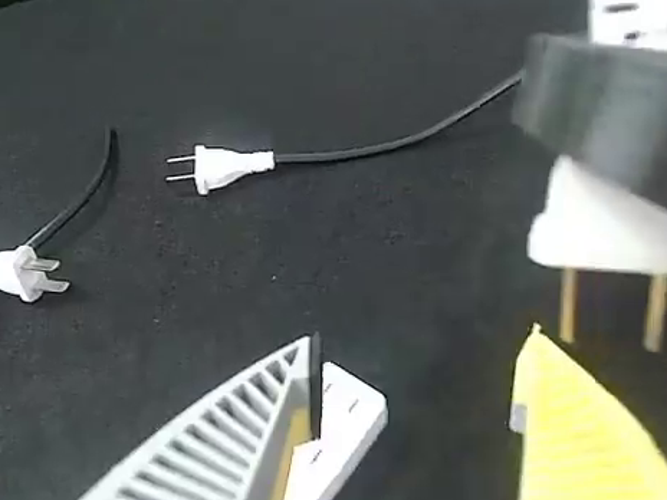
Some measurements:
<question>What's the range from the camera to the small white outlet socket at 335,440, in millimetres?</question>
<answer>204 millimetres from the camera.</answer>
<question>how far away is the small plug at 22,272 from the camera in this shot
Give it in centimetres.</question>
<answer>I'd say 25.1 centimetres.</answer>
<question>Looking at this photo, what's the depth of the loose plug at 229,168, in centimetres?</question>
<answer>Somewhere near 29.4 centimetres.</answer>
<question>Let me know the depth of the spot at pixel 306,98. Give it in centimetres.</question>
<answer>Its depth is about 34.2 centimetres.</answer>
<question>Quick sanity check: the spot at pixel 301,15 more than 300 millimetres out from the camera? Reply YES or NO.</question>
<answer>YES</answer>
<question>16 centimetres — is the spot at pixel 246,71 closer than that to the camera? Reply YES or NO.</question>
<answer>NO</answer>
